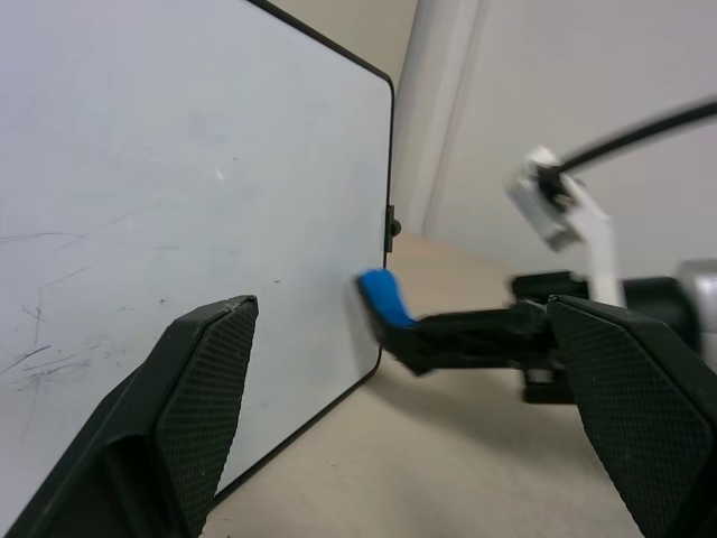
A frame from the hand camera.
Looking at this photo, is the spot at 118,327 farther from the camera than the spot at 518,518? No
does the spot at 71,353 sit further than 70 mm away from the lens Yes
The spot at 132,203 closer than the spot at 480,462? Yes
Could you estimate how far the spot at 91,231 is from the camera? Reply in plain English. Roughly 126 mm.
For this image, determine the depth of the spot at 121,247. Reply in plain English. The depth is 135 mm.
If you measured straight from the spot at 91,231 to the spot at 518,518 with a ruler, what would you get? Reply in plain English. Straight line: 213 mm.
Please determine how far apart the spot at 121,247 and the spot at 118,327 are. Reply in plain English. 26 mm
